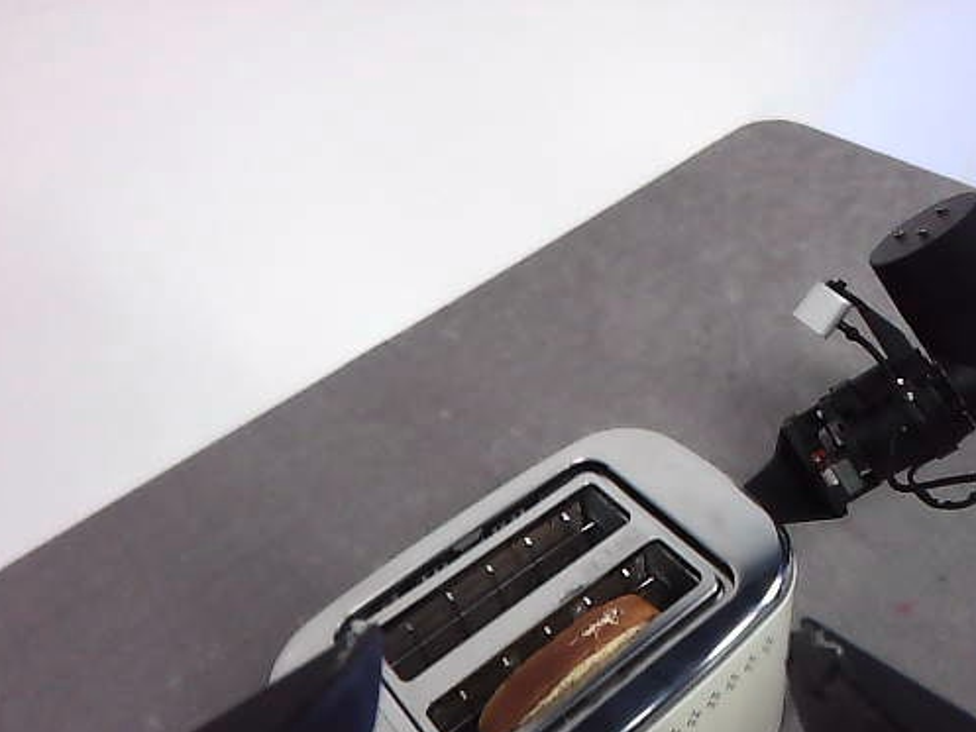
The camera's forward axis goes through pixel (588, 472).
Quick one: the bread relative to the gripper fingertips, in cm, axes x right, y down, z forward? (-0.8, 6.0, 28.3)
